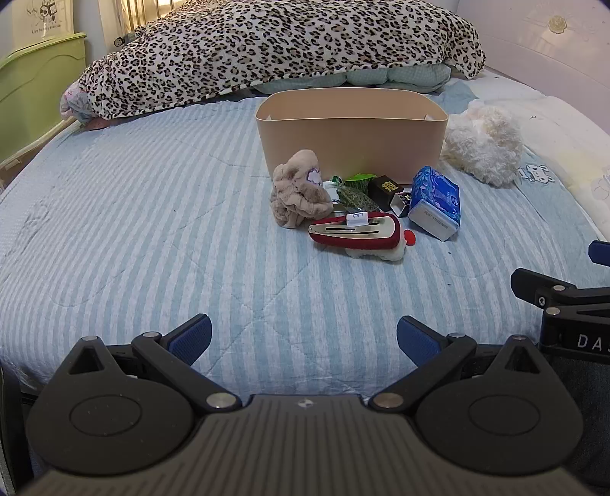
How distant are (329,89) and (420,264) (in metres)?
0.385

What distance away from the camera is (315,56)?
2.345 feet

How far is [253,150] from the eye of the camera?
1.749 feet

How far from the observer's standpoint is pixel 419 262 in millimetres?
323

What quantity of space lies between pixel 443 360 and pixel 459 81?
41.38 inches

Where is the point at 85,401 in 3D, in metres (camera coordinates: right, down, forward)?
(-0.054, 0.038, 0.046)

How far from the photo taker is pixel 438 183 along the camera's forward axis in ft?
1.166

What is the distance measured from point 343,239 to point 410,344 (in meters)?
0.204

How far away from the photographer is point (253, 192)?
0.432 m

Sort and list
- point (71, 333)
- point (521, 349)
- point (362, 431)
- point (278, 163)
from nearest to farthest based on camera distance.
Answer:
point (362, 431), point (521, 349), point (71, 333), point (278, 163)

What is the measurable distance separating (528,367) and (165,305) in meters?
0.326

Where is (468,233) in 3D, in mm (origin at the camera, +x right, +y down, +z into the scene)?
(226, -20, 351)

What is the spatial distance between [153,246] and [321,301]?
0.243 metres

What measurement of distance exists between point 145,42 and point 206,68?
0.314 m

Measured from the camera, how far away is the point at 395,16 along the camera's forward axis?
63.4cm

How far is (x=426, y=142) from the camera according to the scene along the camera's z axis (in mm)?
366

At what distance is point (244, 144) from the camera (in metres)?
0.557

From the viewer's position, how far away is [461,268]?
0.316 m

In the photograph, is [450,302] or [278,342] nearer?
[278,342]

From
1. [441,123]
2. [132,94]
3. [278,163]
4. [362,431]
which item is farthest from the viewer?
[132,94]

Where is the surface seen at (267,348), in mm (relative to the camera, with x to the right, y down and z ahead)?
(-37, 96, 260)

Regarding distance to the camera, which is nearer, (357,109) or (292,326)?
(292,326)

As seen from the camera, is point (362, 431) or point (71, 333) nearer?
point (362, 431)
